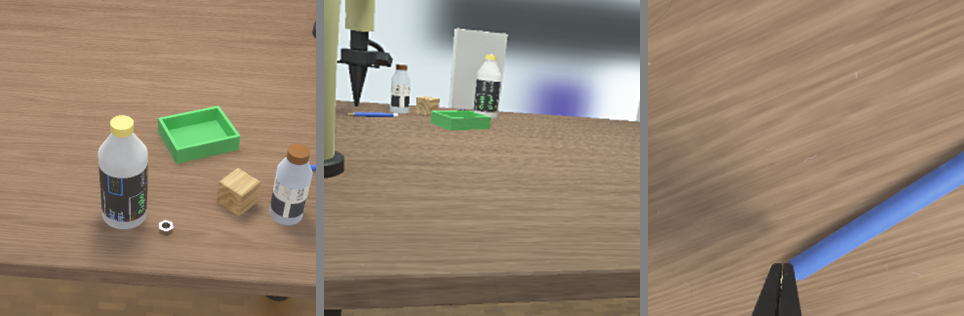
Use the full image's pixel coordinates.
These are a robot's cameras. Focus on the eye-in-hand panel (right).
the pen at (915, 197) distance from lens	12.9 centimetres.
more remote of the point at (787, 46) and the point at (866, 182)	The point at (866, 182).
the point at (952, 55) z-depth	11.4 centimetres.
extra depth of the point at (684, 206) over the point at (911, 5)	3.7 centimetres.
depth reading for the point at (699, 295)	16.9 centimetres.
